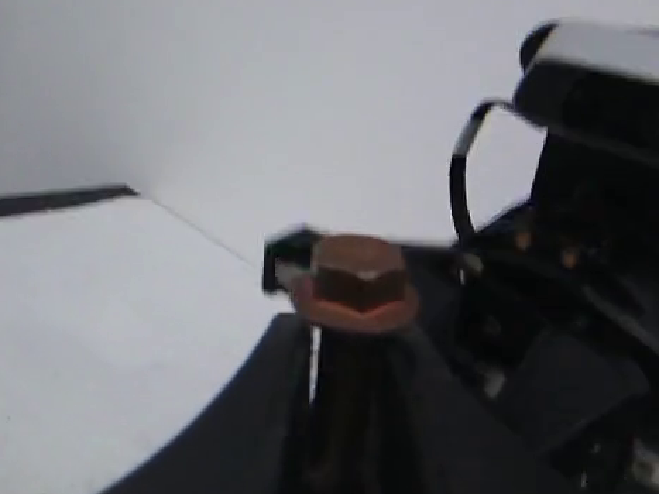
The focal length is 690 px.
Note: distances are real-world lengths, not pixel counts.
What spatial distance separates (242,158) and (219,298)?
15.8 cm

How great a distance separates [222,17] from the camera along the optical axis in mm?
726

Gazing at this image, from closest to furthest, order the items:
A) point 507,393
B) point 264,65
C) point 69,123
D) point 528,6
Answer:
point 507,393 → point 528,6 → point 264,65 → point 69,123

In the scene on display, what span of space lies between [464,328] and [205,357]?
46.9 cm

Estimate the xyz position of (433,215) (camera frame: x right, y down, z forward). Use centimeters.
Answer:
(10.4, -3.2, 69.5)

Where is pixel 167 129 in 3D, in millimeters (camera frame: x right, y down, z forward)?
(-187, -136, 797)

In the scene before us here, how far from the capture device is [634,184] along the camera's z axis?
0.184 m

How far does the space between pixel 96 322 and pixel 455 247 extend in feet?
1.547

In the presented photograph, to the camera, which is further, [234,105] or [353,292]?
[234,105]

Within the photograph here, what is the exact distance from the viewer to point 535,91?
0.169m

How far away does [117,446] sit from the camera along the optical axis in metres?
0.482

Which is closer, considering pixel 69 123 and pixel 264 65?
pixel 264 65

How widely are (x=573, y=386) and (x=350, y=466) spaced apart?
0.183 feet

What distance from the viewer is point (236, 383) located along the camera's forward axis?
0.094 meters

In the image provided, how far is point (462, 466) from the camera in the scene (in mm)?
76

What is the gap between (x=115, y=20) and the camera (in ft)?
2.559

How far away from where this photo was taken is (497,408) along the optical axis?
0.144 m

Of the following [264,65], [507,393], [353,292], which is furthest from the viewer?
[264,65]

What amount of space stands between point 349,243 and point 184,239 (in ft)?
2.369

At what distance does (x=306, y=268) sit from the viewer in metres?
0.208

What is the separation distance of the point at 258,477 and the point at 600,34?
13.6cm

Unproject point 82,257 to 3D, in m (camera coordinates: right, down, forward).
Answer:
(-0.236, 0.009, 0.675)

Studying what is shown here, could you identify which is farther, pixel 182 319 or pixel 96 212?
pixel 96 212
